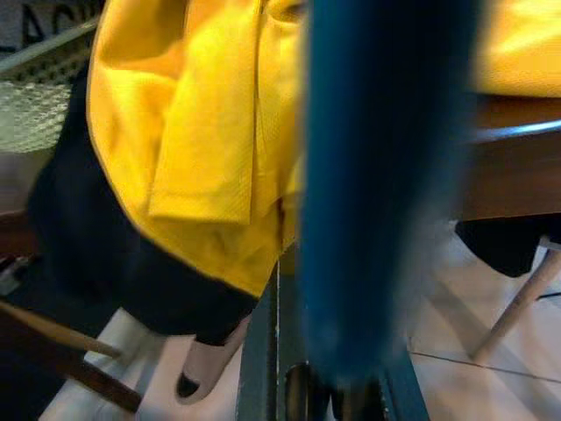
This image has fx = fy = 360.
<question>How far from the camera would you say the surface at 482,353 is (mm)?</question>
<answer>683 mm</answer>
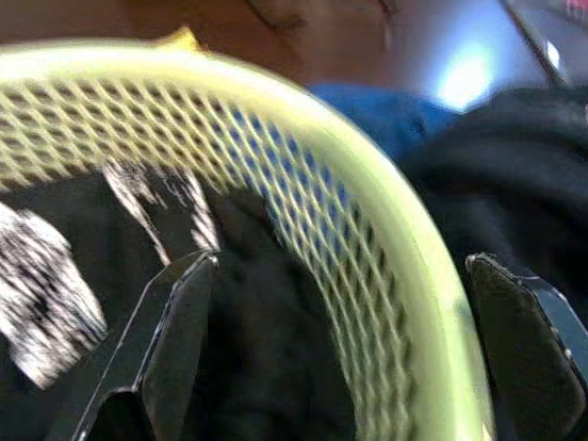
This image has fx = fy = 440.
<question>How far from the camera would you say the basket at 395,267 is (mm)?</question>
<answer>138 mm</answer>
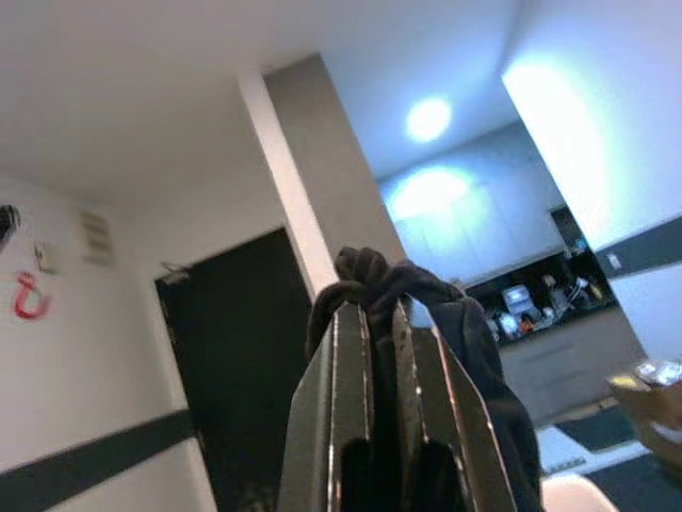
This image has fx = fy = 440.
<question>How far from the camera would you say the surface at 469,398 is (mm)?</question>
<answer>71 mm</answer>
